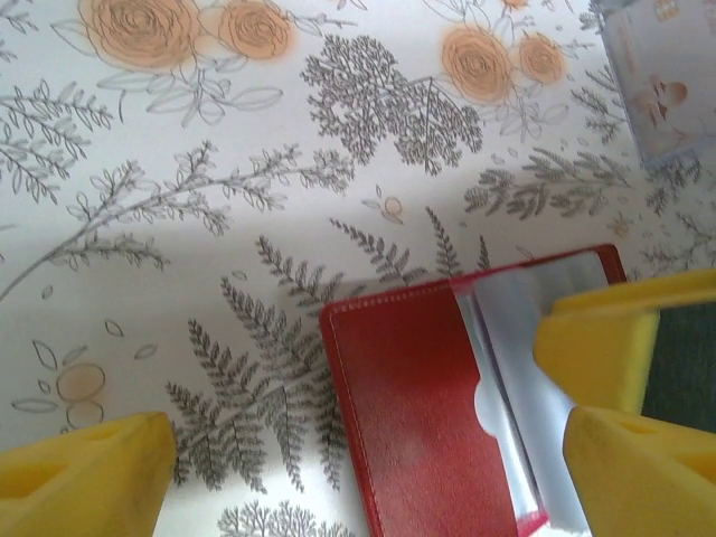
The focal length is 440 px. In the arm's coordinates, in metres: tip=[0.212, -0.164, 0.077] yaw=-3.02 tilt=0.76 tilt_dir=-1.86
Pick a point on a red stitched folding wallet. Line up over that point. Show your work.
Red stitched folding wallet: pixel (429, 469)
Where the gripper would land: (302, 407)
Gap right in the image ≈ 0.043 m
Gap up in the image ≈ -0.021 m
Image right, in the arm's axes = (cos(yaw), sin(yaw)) = (cos(-3.02), sin(-3.02)) = (-0.993, -0.121)
Image up, in the arm's axes = (-sin(yaw), cos(yaw)) = (0.121, -0.993)
Move = gap right · image right + gap up · image up = 0.043 · (-0.993, -0.121) + (-0.021) · (0.121, -0.993) = (-0.045, 0.016) m
Goal = tip + move = (0.212, -0.164) + (-0.045, 0.016) = (0.167, -0.148) m
Distance to move = √((-0.045)² + 0.016²) = 0.048 m
Lined up before moving (within 0.02 m)? 0.048 ≥ 0.02, so no
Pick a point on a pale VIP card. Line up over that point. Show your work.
Pale VIP card: pixel (660, 41)
Where the gripper would land: (302, 407)
Gap right in the image ≈ 0.184 m
Gap up in the image ≈ 0.182 m
Image right, in the arm's axes = (cos(yaw), sin(yaw)) = (cos(-3.02), sin(-3.02)) = (-0.993, -0.121)
Image up, in the arm's axes = (-sin(yaw), cos(yaw)) = (0.121, -0.993)
Move = gap right · image right + gap up · image up = 0.184 · (-0.993, -0.121) + 0.182 · (0.121, -0.993) = (-0.161, -0.203) m
Goal = tip + move = (0.212, -0.164) + (-0.161, -0.203) = (0.051, -0.367) m
Distance to move = √((-0.161)² + (-0.203)²) = 0.259 m
Lined up before moving (within 0.02 m)? 0.259 ≥ 0.02, so no
